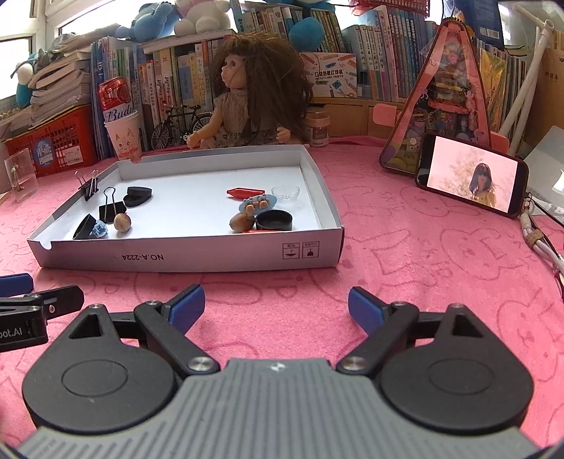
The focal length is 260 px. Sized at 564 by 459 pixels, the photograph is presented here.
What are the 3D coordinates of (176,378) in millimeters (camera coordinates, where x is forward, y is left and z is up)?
(51, 24, -36)

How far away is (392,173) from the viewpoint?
14.39 inches

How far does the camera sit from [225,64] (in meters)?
0.402

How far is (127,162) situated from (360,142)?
43.3 centimetres

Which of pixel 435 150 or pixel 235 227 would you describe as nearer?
pixel 235 227

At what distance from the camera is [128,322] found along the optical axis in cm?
7.8

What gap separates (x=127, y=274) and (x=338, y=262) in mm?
172

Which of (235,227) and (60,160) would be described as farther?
(60,160)

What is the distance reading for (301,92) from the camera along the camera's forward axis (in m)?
0.389

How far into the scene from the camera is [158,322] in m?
0.075

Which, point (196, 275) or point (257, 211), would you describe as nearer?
point (196, 275)

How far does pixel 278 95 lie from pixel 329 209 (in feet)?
0.825

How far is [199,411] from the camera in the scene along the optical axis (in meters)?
0.040

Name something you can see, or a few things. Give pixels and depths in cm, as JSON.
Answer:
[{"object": "phone", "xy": [470, 174], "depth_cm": 27.6}]

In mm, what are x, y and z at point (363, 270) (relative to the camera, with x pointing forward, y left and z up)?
(193, -65, -35)

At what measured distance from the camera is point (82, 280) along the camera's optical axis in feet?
0.590

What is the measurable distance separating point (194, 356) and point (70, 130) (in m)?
0.678

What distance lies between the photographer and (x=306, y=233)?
17.9 cm
